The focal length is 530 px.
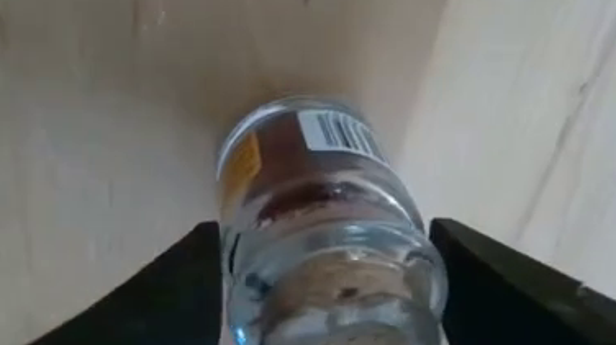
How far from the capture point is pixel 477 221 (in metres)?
0.161

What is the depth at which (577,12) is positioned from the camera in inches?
5.24

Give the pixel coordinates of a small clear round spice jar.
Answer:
[313, 221]

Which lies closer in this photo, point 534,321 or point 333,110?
point 534,321

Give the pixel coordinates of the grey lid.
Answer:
(248,283)

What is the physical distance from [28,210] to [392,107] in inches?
3.69

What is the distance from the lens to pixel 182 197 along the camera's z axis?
0.134 m

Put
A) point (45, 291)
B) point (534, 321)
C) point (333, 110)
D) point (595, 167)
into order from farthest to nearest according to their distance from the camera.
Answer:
point (595, 167) → point (45, 291) → point (333, 110) → point (534, 321)

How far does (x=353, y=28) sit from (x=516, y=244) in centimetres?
9.1

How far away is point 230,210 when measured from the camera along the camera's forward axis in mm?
102

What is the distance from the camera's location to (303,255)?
81 millimetres

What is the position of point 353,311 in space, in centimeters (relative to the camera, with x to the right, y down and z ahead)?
(0.6, 2.0, 7.8)

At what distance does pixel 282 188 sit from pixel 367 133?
0.107 ft

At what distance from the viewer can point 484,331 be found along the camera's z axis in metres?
0.083

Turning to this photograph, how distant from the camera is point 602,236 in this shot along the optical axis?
6.95 inches

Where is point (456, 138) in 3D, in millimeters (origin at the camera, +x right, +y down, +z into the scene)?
(39, -9, 144)

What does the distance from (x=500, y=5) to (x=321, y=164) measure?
0.064 meters

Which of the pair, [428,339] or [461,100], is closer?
[428,339]

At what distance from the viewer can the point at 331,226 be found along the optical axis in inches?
3.29
